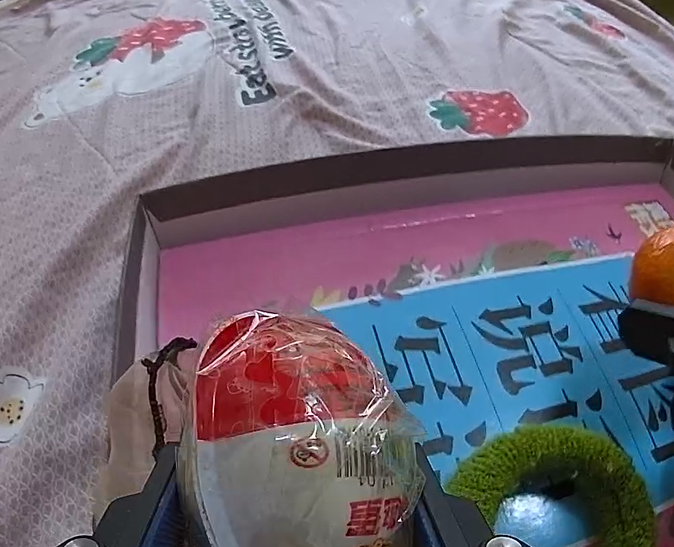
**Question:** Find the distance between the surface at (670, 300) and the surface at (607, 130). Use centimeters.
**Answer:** I get 21.6 centimeters.

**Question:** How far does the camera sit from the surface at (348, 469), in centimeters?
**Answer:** Approximately 7.9 centimeters.

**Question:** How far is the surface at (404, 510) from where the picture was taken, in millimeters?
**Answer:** 86 millimeters.

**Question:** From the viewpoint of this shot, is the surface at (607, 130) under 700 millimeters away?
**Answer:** yes

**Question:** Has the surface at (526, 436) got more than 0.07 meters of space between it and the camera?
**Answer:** yes

